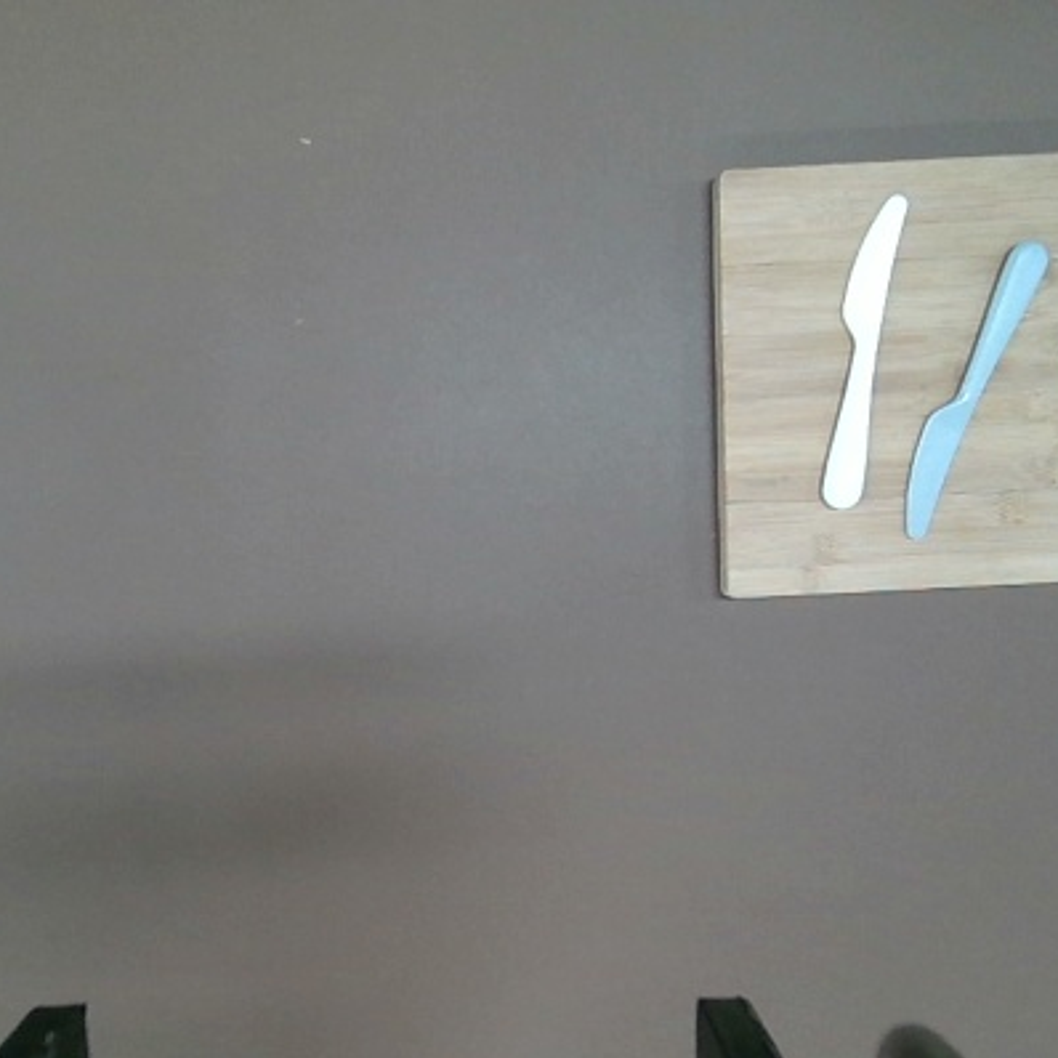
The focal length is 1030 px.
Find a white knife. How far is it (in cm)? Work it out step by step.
Position in the image: (870, 272)
Edge pixels: (835, 508), (883, 206)
Apparent size = sqrt((883 - 835)^2 + (508 - 206)^2) = 306 px
Actual size ≈ 16.8 cm
Distance from the camera = focal length * actual size / apparent size = 1030 * 16.8 / 306 = 56.5 cm
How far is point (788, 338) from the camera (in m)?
0.58
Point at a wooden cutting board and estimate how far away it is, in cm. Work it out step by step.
Position in the image: (1054, 493)
Edge pixels: (1003, 158), (1024, 581)
Apparent size = sqrt((1024 - 1003)^2 + (581 - 158)^2) = 424 px
Actual size ≈ 23.6 cm
Distance from the camera = focal length * actual size / apparent size = 1030 * 23.6 / 424 = 57.3 cm
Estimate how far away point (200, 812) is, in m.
0.63
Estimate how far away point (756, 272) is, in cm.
57.2
